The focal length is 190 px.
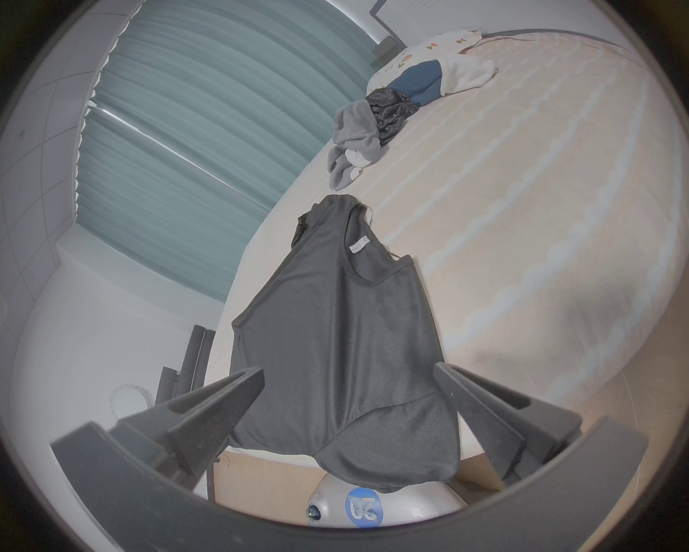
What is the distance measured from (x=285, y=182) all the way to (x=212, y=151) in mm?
707

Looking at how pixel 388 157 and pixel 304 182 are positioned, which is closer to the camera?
pixel 388 157

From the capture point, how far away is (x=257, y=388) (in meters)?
0.084

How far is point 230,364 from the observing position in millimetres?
505

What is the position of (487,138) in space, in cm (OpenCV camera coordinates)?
(19.8, -18.9, 17.7)

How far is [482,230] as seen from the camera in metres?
0.152

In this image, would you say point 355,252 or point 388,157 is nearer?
point 355,252

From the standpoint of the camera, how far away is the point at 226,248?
185.6 centimetres

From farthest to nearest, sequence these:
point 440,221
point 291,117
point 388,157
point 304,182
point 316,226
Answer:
1. point 291,117
2. point 304,182
3. point 316,226
4. point 388,157
5. point 440,221

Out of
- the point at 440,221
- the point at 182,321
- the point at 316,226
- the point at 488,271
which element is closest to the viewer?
the point at 488,271

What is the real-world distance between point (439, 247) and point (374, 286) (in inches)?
3.42

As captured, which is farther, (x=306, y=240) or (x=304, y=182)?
(x=304, y=182)

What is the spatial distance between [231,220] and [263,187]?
492 mm

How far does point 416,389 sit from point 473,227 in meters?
0.161

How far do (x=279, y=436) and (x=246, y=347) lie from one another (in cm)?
28.6

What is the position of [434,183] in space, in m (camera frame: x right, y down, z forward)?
(0.126, -0.128, 0.226)

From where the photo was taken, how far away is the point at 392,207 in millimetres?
272

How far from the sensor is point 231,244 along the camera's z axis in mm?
1834

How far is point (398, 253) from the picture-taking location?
225 millimetres

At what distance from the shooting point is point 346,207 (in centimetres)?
34.2

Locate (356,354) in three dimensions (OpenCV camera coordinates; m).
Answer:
(0.015, 0.088, 0.200)

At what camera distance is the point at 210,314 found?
2.131 meters

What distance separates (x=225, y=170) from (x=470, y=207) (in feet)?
6.030
